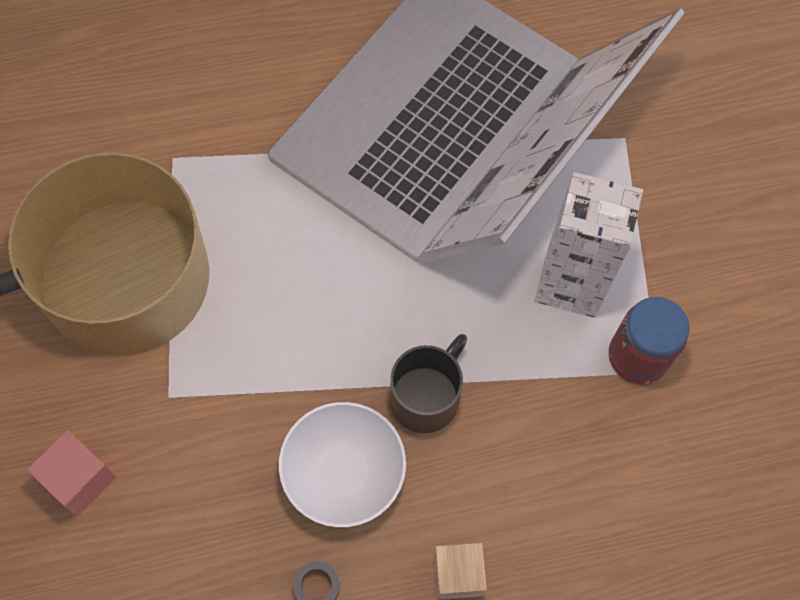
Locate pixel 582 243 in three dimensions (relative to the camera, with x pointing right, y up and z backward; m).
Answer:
(0.183, 0.057, -1.150)

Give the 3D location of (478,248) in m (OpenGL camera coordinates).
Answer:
(0.082, 0.054, -1.188)

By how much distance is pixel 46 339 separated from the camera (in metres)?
1.300

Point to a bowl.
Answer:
(342, 464)

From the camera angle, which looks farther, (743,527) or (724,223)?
(724,223)

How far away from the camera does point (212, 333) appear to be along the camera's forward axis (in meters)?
1.304

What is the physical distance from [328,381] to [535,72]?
1.539 feet

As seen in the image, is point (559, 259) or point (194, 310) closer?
point (559, 259)

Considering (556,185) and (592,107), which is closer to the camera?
(592,107)

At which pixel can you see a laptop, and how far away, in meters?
(455, 123), 1.393 meters

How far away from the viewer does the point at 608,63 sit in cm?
129.7

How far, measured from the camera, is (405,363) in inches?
49.11

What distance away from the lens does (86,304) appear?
1.310m

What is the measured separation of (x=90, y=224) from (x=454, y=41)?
1.644ft

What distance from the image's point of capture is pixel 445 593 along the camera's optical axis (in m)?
1.160

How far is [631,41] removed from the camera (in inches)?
50.77

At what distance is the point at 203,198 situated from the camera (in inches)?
53.75

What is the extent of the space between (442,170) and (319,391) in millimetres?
306

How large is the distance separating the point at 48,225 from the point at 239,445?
1.100 feet
